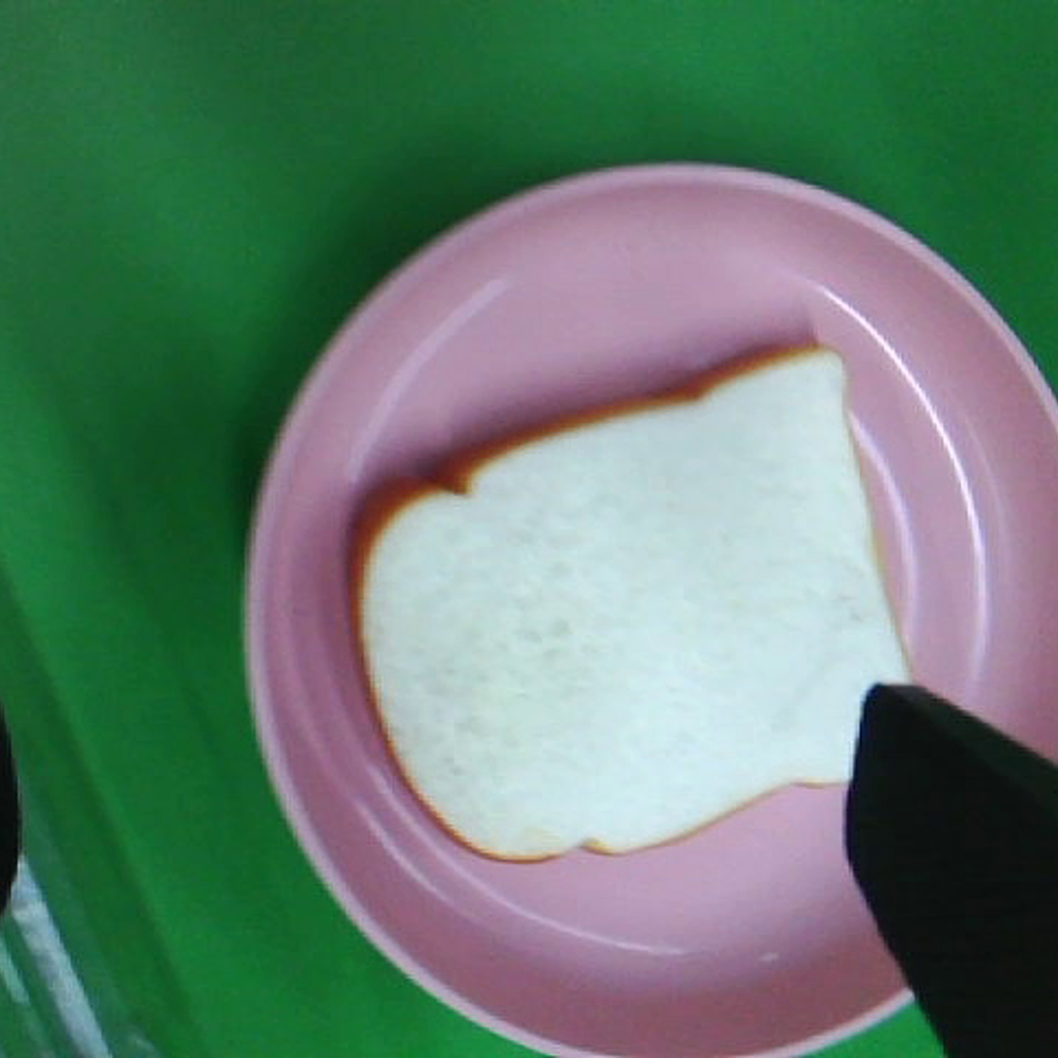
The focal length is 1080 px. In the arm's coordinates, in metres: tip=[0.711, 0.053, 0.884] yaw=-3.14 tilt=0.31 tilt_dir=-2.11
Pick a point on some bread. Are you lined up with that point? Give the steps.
Bread: at (624, 616)
Where the gripper would land: (326, 556)
Gap right in the picture ≈ 0.069 m
Gap up in the picture ≈ -0.012 m
Picture right, in the arm's axes = (cos(yaw), sin(yaw)) = (cos(-3.14), sin(-3.14)) = (-1.000, -0.002)
Picture up, in the arm's axes = (-sin(yaw), cos(yaw)) = (0.002, -1.000)
Move = gap right × picture right + gap up × picture up = 0.069 × (-1.000, -0.002) + (-0.012) × (0.002, -1.000) = (-0.069, 0.012) m
New position = tip + move = (0.711, 0.053) + (-0.069, 0.012) = (0.642, 0.065) m
Length of the move = √((-0.069)² + 0.012²) = 0.070 m
Lined up (within 0.02 m)? 0.070 ≥ 0.02, so no
